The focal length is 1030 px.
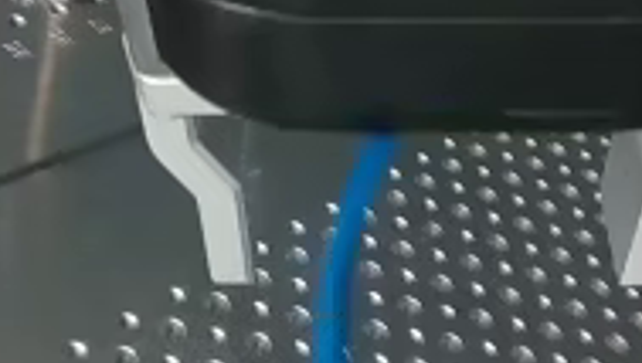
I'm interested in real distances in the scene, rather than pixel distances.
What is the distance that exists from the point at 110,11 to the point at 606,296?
23.6 cm

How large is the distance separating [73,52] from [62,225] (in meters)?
0.09

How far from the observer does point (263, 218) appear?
14.91 inches

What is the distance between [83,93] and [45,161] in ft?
0.14

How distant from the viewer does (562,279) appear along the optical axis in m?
0.41

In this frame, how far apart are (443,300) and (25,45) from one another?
7.45 inches

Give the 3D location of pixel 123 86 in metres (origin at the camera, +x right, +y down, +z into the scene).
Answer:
(-0.077, -0.037, 0.408)

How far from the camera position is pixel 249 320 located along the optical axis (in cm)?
34.2

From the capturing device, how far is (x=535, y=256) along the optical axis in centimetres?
41.1

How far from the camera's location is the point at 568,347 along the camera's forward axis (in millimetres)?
379

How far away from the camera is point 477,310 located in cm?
37.9

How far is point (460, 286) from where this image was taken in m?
0.39

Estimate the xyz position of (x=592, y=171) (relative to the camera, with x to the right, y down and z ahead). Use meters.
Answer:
(0.124, -0.005, 0.469)

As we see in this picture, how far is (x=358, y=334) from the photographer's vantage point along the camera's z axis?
0.35 metres

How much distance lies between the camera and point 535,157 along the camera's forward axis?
46.1 centimetres

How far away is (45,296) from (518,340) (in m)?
0.17

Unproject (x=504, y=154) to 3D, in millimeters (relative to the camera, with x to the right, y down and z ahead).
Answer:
(82, -12, 456)
